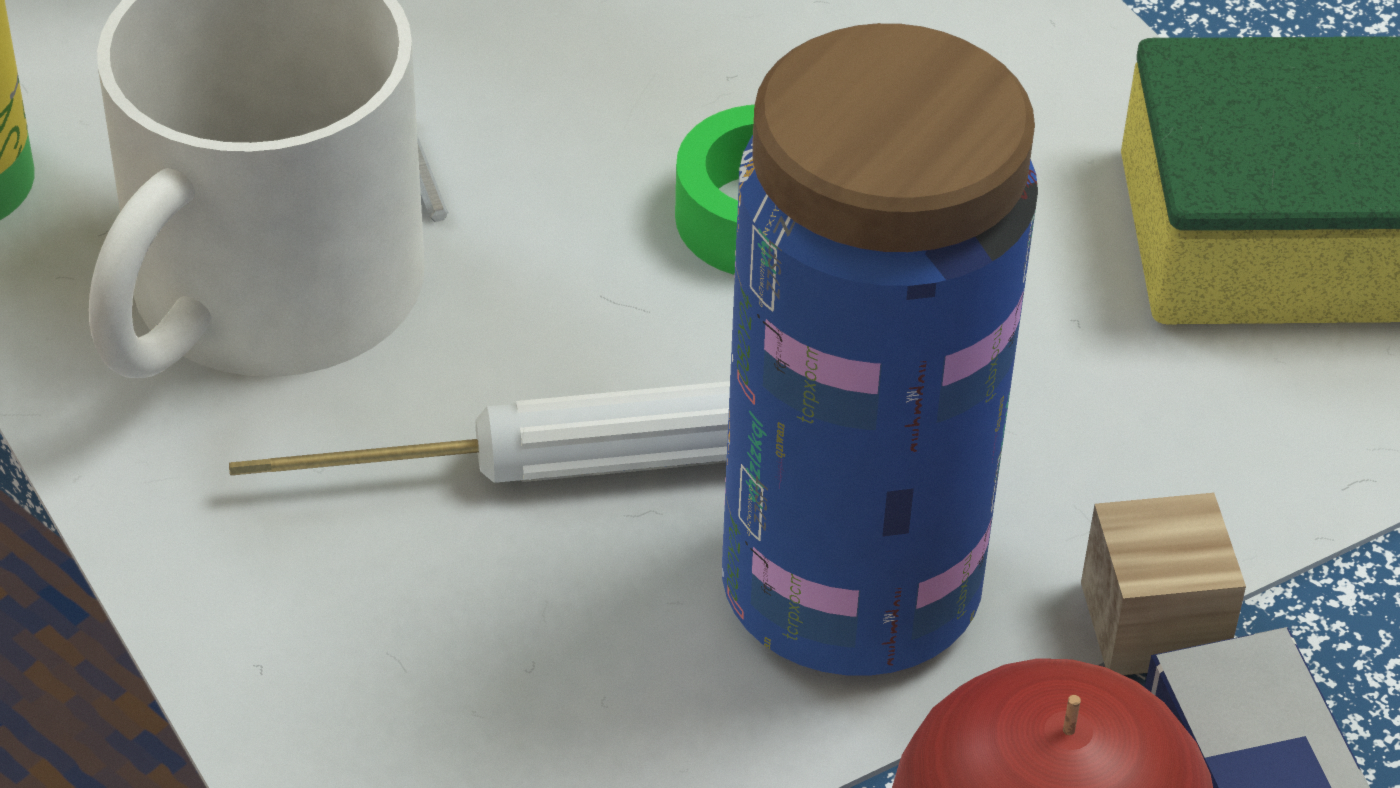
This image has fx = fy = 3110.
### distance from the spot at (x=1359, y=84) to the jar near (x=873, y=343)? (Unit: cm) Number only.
23.1

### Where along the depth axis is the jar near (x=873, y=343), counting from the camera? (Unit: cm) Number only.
63.5

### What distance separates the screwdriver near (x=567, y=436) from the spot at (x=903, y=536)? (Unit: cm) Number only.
10.4

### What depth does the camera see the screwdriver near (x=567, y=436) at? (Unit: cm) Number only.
74.8

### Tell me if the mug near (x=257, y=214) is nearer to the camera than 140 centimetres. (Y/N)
Y

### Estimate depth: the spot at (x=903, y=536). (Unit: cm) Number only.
68.1

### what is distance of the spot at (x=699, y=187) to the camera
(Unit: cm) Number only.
80.7

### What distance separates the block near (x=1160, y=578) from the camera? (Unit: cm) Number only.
70.8

